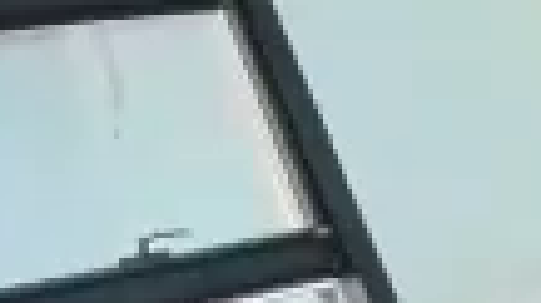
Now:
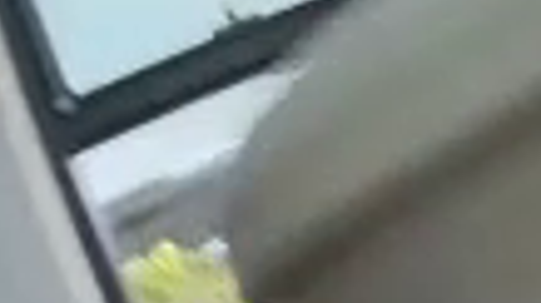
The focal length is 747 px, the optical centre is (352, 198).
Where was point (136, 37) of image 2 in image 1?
[45, 257]
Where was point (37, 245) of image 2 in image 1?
out of view
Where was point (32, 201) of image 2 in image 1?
out of view
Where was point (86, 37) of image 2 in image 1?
out of view
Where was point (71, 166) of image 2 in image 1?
out of view
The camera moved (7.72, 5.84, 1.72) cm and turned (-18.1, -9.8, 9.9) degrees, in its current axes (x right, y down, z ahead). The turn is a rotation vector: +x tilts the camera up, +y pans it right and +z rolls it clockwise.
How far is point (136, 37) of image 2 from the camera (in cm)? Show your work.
In image 1: (45, 257)
Lens distortion: too large to triangulate
Depth by eye: about 157.5 cm
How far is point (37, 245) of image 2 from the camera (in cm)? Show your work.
In image 1: out of view, so can't triangulate
Depth by eye: about 114.7 cm
